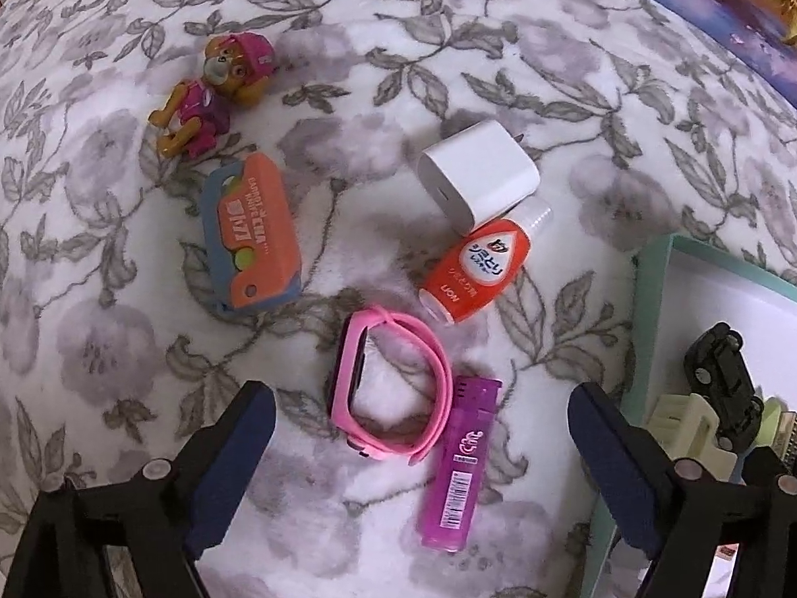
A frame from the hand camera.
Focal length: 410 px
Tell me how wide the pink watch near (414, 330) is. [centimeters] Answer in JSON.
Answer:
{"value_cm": 4.7}
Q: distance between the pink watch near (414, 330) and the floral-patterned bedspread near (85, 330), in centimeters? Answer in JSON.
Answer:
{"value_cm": 17.3}
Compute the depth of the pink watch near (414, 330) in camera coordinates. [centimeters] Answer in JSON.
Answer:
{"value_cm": 16.4}
